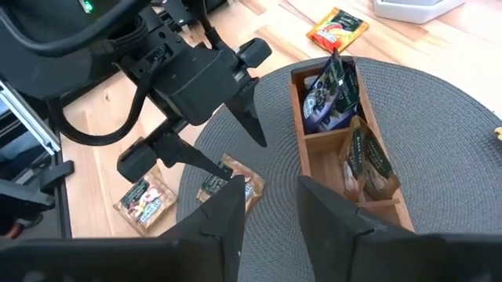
<question>Cropping away the half of the image without the part of the white pot at column 427, row 12, which half would be kept, right or left?</question>
<answer>right</answer>
<question>Suppose the packet at column 340, row 27 gets flicked horizontally so it crosses the whole picture before leaving. Does it go left or right?</question>
<answer>left</answer>
